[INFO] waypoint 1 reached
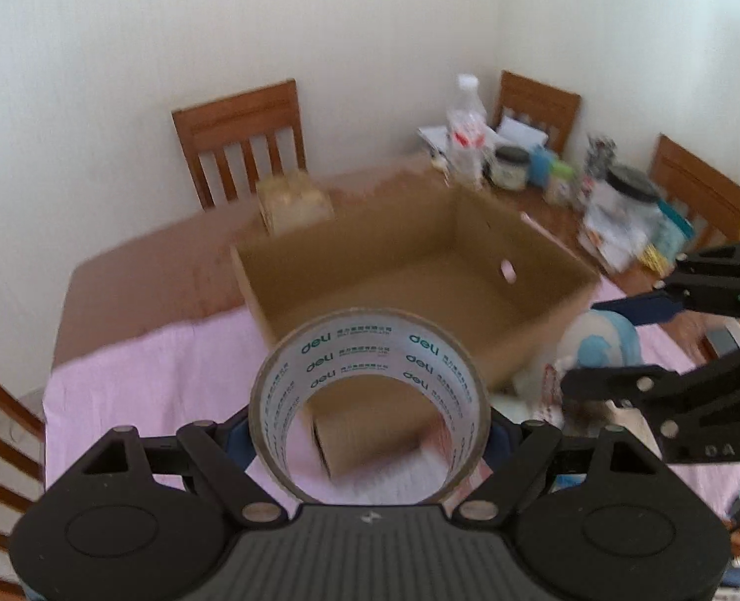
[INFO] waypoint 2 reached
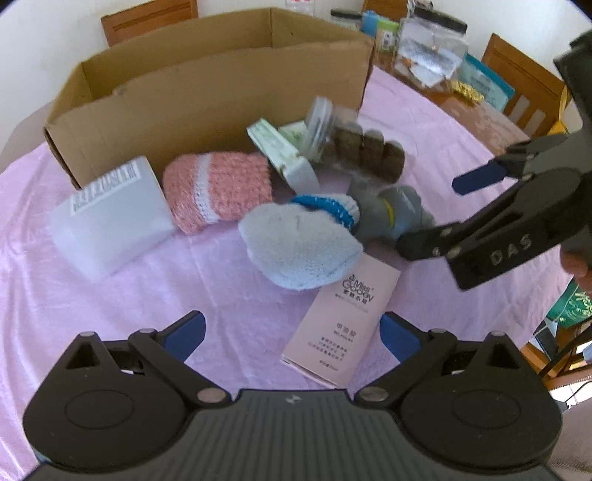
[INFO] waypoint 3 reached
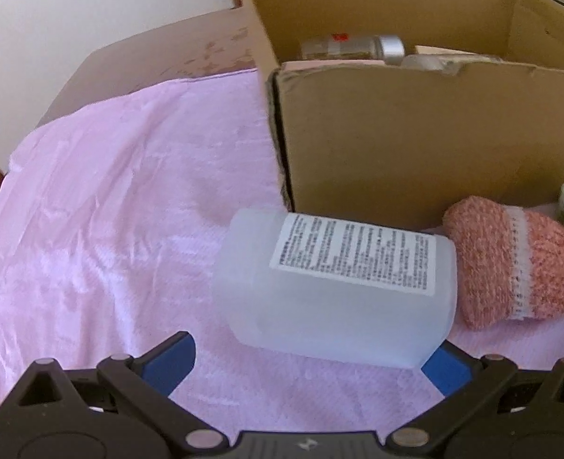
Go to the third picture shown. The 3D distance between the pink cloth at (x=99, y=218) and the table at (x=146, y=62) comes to 29.8 cm.
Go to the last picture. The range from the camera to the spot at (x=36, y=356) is 16.5 cm.
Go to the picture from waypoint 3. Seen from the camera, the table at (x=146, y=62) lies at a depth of 41.6 cm.
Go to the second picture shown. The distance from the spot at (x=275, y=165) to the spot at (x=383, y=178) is 9.1 cm.
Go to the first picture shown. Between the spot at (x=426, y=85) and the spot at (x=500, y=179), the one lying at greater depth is the spot at (x=426, y=85).
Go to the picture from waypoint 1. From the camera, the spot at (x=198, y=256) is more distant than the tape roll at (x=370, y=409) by 30.5 cm.
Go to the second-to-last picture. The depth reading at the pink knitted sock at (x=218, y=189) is 18.2 cm.
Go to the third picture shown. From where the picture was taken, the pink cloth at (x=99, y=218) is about 22.3 cm away.
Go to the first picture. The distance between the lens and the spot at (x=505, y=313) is 41.4 cm.
